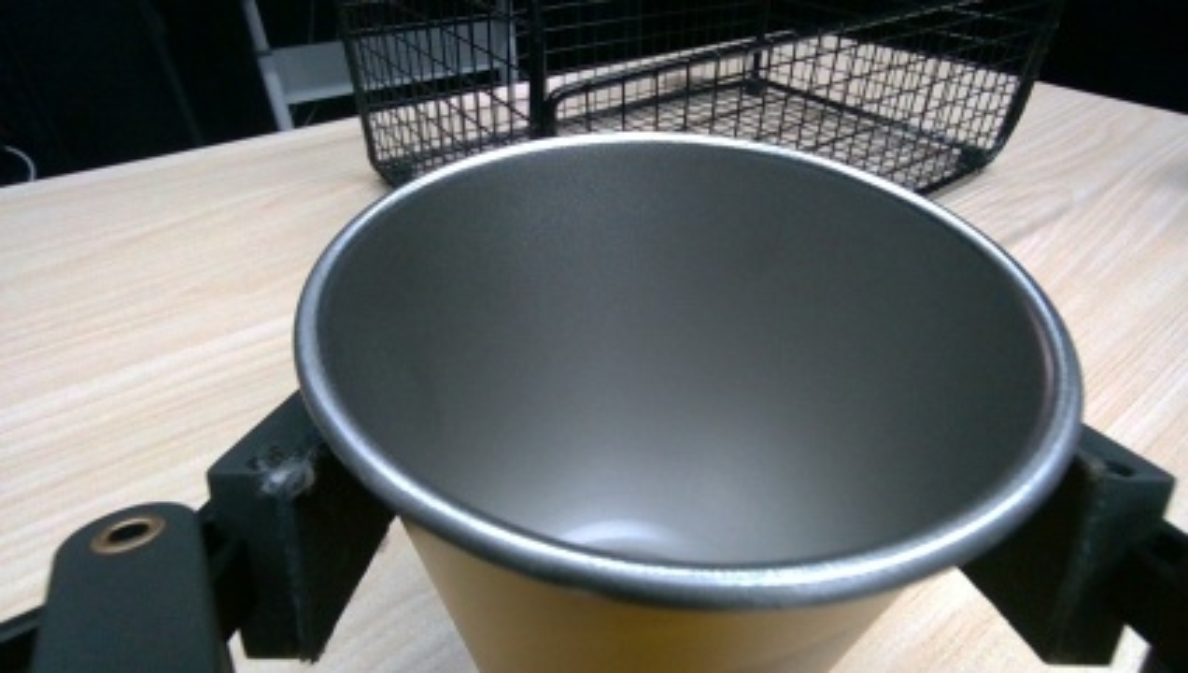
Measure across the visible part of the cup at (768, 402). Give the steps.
True span ~ 7.2 cm
Edges: (306, 402), (1080, 402)
Span in pixels = 1080 - 306 = 774 px
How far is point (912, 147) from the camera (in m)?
0.40
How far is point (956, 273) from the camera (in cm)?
7.9
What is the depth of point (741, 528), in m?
0.12
